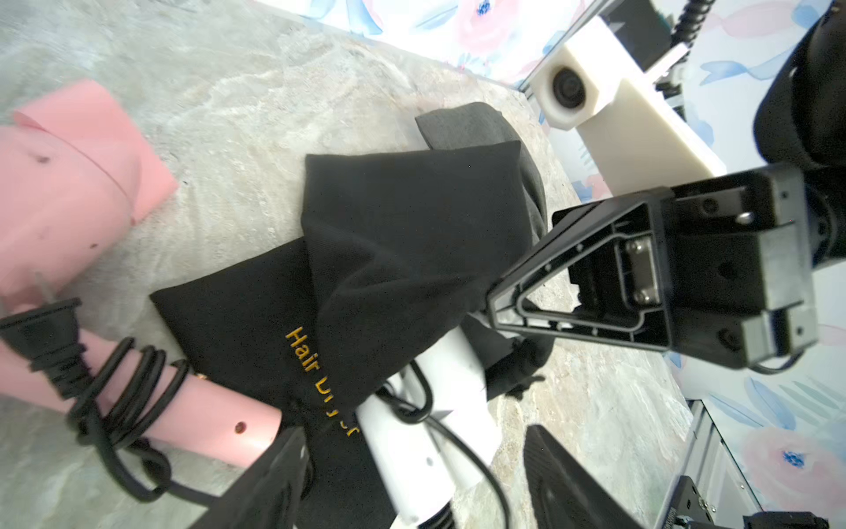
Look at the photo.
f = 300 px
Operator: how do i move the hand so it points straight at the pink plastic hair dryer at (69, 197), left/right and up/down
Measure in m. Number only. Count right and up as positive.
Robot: [-0.173, 0.052]
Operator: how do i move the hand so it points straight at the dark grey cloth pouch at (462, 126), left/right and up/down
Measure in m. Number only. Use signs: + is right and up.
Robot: [0.058, 0.070]
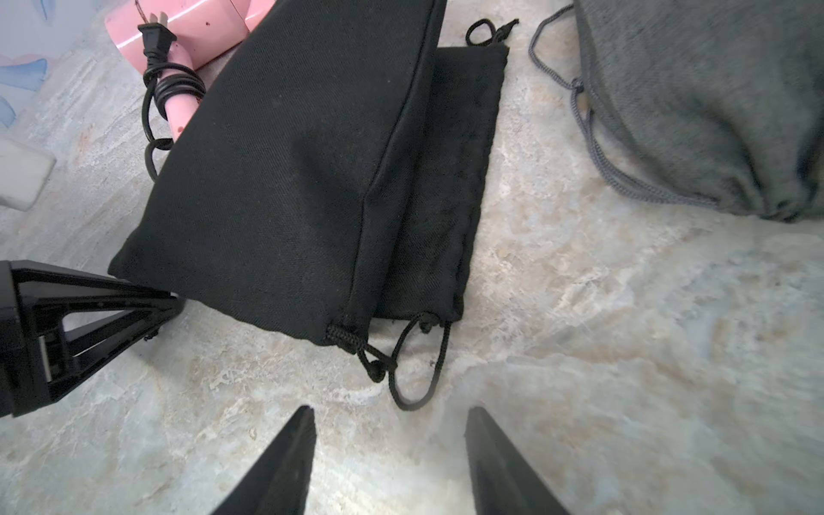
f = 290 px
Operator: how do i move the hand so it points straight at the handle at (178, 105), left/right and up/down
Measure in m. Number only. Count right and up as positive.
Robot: [-0.201, 0.086]
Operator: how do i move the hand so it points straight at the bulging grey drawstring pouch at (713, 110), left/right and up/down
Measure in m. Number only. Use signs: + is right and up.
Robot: [0.156, 0.085]
